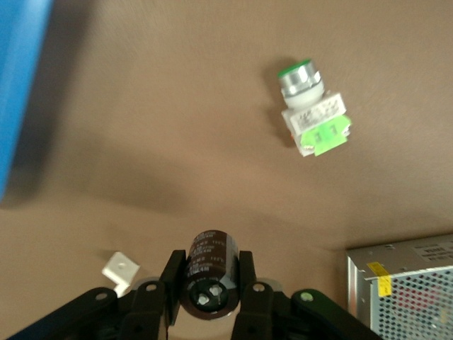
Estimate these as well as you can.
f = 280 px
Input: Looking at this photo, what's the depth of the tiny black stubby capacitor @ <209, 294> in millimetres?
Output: Around 131 millimeters
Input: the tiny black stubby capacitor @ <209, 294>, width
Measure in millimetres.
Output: Around 26 millimeters
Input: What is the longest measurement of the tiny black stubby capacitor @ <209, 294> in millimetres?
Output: Around 49 millimeters
